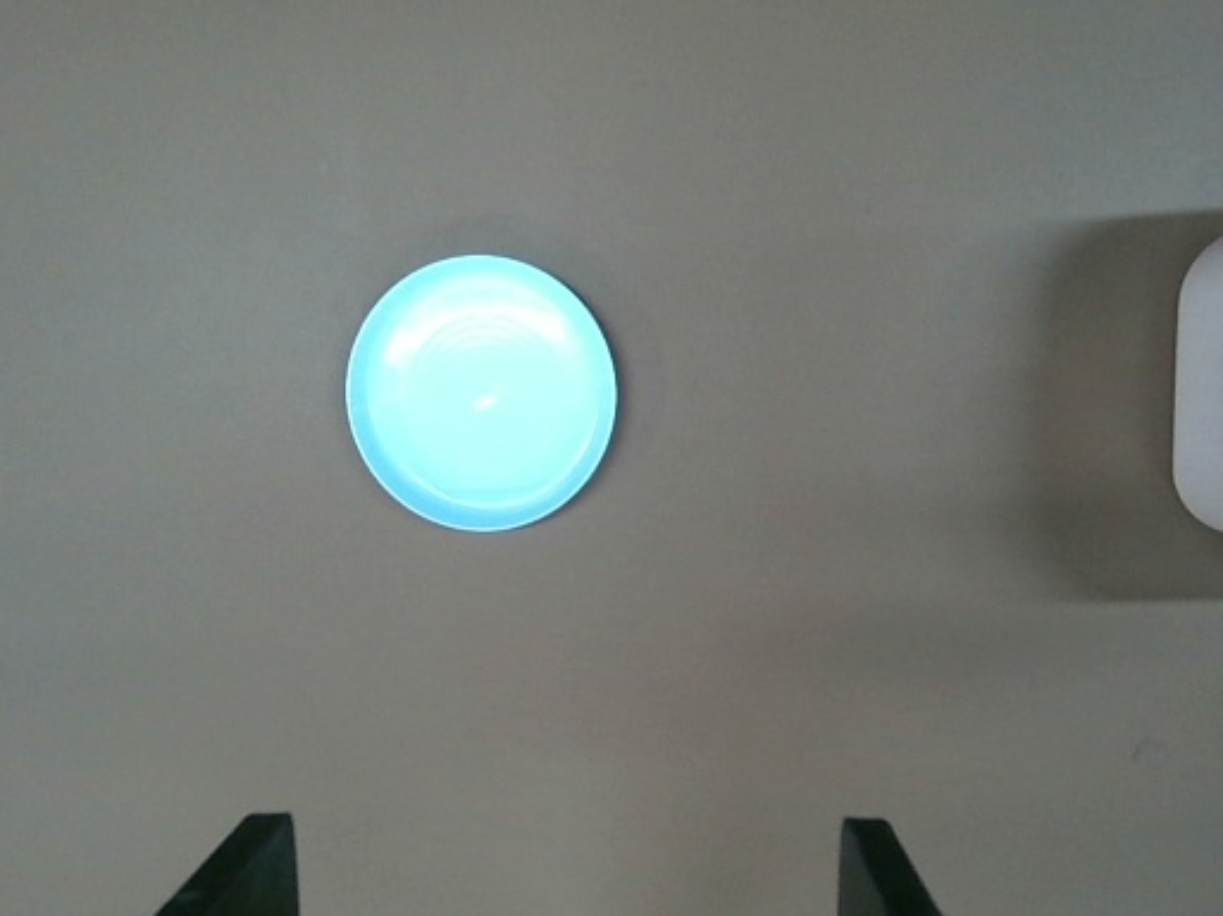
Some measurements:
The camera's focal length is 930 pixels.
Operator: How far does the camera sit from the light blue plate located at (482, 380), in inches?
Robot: 25.0 in.
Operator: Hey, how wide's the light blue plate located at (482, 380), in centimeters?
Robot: 18.5 cm.
